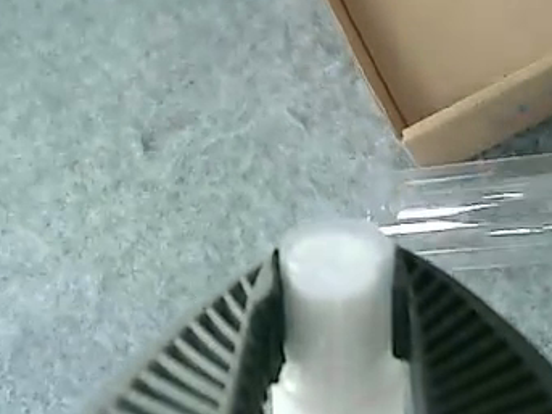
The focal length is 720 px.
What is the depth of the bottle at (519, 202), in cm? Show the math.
Real span ~ 4.4 cm
Endpoints: (515, 159), (525, 263)
Span in the image = sqrt((525 - 515)**2 + (263 - 159)**2) = 104 px
Distance = focal length * real span / span in the image = 720 * 4.4 / 104 = 30.5 cm
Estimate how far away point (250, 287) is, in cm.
12.2
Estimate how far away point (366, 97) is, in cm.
36.9
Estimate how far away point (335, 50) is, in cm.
38.7
